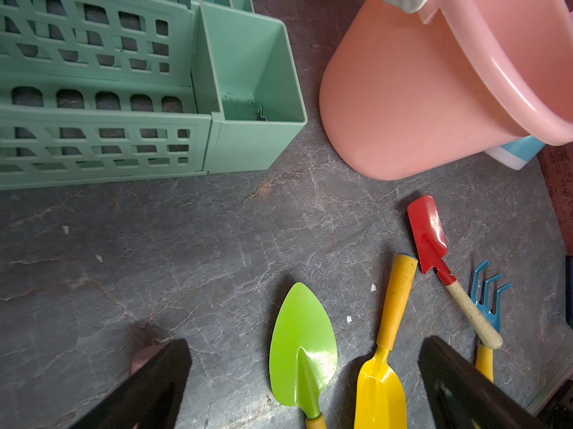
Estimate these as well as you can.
Prompt: Looking at this frame, how far are the fingertips from the glossy yellow scoop located at (380, 397)?
Response: The Euclidean distance from the gripper fingertips to the glossy yellow scoop located at (380, 397) is 22.7 cm.

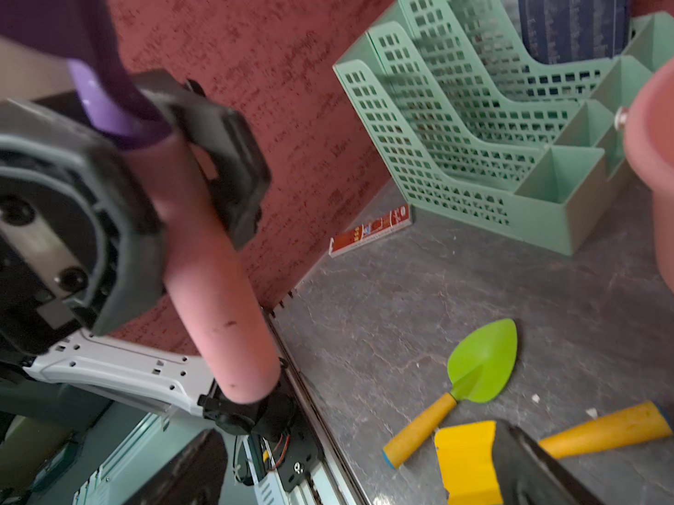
Prompt: Looking at this frame, how far are the fingertips from the purple scoop located at (67, 29)?
Response: The Euclidean distance from the gripper fingertips to the purple scoop located at (67, 29) is 10.8 cm.

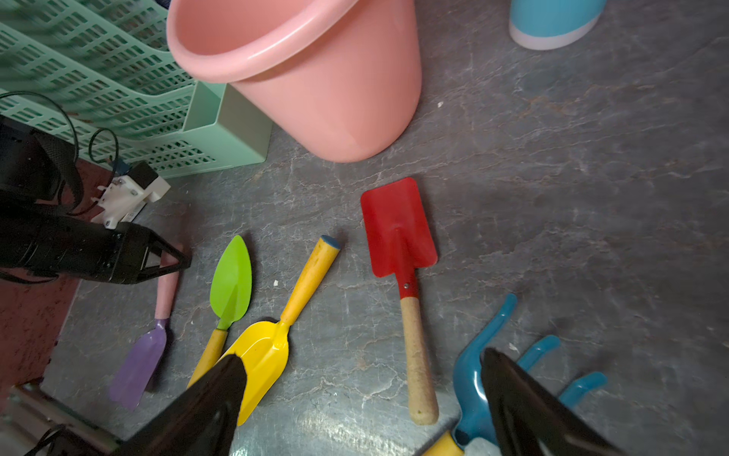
Prompt: Looking at this frame, how far are the fingertips from the lime-green leaf-shaped trowel located at (231, 277)?
Response: The Euclidean distance from the gripper fingertips to the lime-green leaf-shaped trowel located at (231, 277) is 30.4 cm.

